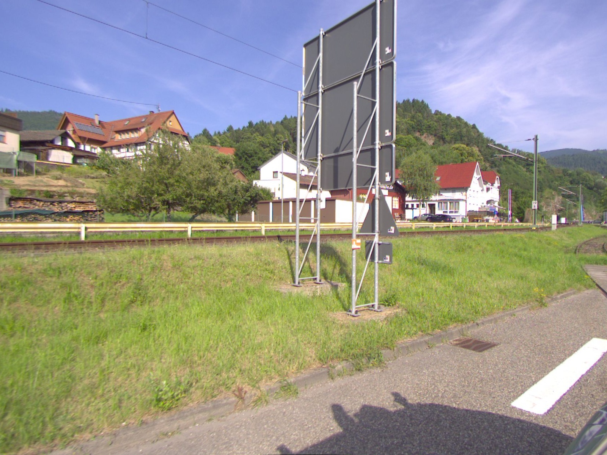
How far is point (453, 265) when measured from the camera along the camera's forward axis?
30.4 ft

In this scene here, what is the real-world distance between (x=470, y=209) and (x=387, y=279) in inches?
2731

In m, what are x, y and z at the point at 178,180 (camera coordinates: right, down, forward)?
(-7.79, -2.80, 23.53)

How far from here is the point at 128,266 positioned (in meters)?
5.77

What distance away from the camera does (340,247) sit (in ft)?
31.0

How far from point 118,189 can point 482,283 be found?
21991 millimetres

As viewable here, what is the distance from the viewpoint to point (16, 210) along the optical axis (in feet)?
56.7

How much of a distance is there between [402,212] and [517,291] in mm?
55538

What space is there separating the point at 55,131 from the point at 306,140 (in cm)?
5653

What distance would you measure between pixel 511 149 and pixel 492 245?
20470mm

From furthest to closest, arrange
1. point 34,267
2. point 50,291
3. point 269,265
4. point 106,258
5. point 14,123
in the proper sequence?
1. point 14,123
2. point 269,265
3. point 106,258
4. point 34,267
5. point 50,291

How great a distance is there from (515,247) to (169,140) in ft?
68.5

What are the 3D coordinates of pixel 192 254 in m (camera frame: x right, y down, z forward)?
(-1.98, 0.46, 6.75)

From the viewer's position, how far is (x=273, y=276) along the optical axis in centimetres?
689

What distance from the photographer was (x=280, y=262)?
7.43 meters

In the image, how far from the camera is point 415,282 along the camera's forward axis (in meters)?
7.62

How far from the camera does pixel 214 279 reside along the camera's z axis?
609 cm

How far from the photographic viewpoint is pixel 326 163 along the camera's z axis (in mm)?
6991

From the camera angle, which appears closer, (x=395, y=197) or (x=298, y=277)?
(x=298, y=277)

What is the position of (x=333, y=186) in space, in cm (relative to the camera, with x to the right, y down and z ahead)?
(55, -72, 683)

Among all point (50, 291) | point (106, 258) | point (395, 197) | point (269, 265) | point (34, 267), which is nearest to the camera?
point (50, 291)

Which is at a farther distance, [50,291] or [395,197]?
[395,197]

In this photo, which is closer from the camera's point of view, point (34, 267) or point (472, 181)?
point (34, 267)
